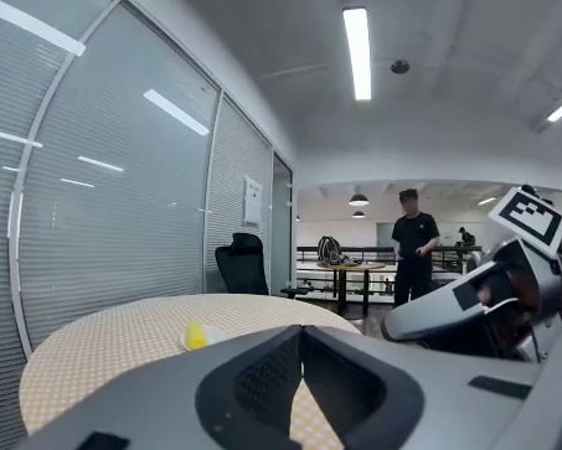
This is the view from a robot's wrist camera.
Judging from the image, how far is pixel (316, 233) from the plate at (211, 335)? roughly 387 cm
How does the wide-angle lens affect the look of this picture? It bends straight lines into curves, especially towards the edges of the picture.
How far back from the lens is pixel (271, 166)? Approximately 232 cm.
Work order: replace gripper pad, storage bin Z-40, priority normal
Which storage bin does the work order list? The work order lists storage bin Z-40.
Tell me if the plate at (211, 335) is farther away than pixel (316, 233). Reply YES or NO. NO
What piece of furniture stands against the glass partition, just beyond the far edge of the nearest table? A black office chair
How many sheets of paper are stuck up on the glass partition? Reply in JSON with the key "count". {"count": 1}
Depth comparison between pixel (216, 70) and pixel (154, 255): which is farther? Pixel (216, 70) is farther.
